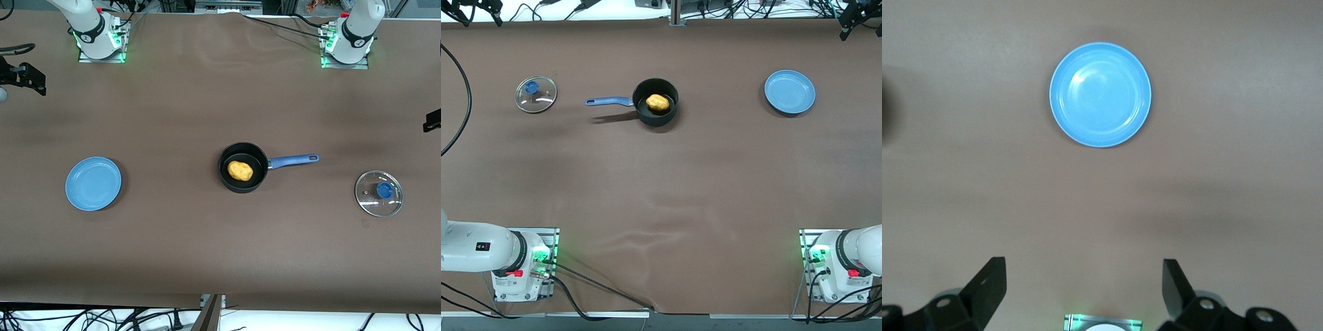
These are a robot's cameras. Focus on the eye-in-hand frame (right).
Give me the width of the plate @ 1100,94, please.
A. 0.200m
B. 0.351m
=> A.
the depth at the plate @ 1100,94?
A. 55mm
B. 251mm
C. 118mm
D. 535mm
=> D.
